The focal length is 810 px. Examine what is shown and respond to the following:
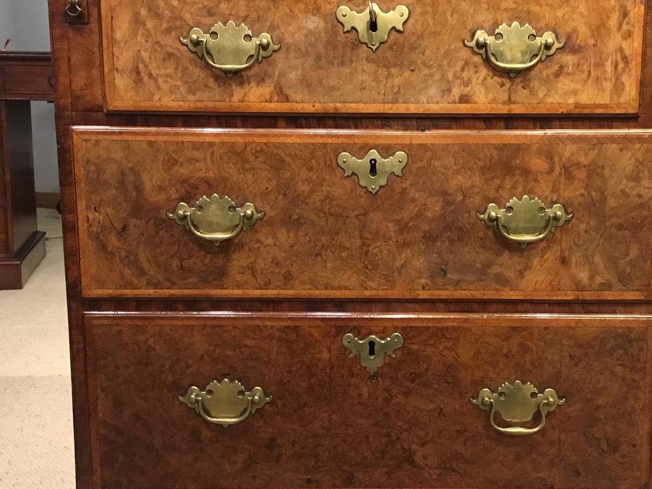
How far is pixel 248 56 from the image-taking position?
3.09ft

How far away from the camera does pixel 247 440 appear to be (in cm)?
104

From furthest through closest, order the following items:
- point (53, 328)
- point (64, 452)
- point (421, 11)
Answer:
point (53, 328) > point (64, 452) > point (421, 11)

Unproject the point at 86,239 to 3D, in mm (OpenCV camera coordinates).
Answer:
(-287, -6, 993)

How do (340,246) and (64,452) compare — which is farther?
(64,452)

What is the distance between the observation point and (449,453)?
1026mm

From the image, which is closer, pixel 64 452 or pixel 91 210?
pixel 91 210

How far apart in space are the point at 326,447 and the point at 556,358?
0.31 m

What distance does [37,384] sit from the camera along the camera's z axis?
1974 millimetres

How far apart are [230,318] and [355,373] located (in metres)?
0.17

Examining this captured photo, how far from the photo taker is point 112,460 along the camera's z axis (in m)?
1.05

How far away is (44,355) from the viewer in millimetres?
2207

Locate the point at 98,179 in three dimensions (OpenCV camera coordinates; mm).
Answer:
(-268, -76, 979)

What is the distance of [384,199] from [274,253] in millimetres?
149

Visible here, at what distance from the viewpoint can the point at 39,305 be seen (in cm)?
275

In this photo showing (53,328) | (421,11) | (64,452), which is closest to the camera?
(421,11)

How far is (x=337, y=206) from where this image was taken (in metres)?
0.98

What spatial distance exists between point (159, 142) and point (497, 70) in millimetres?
406

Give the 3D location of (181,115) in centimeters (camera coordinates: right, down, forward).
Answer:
(-17, -15, 97)

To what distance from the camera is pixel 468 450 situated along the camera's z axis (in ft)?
3.36

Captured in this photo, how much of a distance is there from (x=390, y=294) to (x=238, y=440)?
27 centimetres

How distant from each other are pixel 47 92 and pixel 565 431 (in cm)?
240
